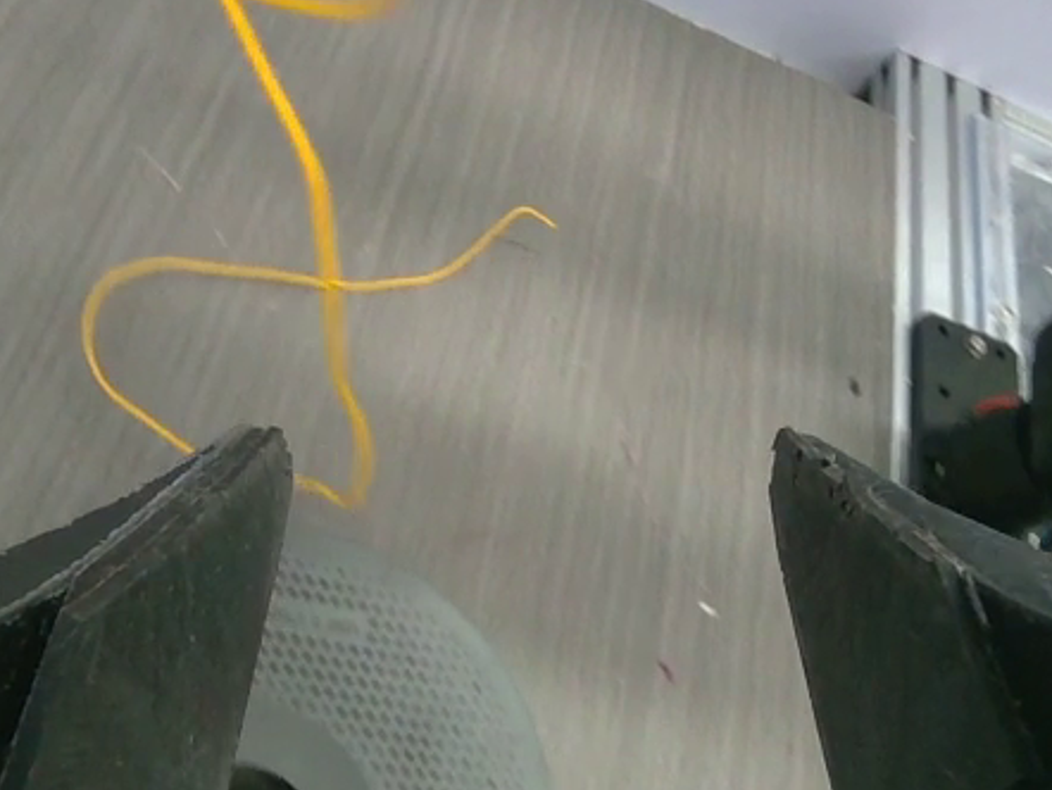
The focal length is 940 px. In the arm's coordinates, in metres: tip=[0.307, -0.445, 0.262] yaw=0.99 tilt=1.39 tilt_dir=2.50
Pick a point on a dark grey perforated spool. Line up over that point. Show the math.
Dark grey perforated spool: pixel (386, 712)
Going straight down, the gripper lands at: (359, 648)
Error right in the picture ≈ 0.010 m
Error up in the picture ≈ -0.019 m
Picture right, in the arm's axes = (cos(yaw), sin(yaw)) = (cos(0.99), sin(0.99)) = (0.549, 0.836)
Picture up, in the arm's axes = (-sin(yaw), cos(yaw)) = (-0.836, 0.549)
Move = error right * picture right + error up * picture up = 0.010 * (0.549, 0.836) + (-0.019) * (-0.836, 0.549) = (0.021, -0.002) m
Target = tip + move = (0.307, -0.445) + (0.021, -0.002) = (0.328, -0.447) m
Length of the move = sqrt(0.021^2 + (-0.002)^2) = 0.021 m
Lined up before moving (within 0.02 m)? 0.021 >= 0.02, so no
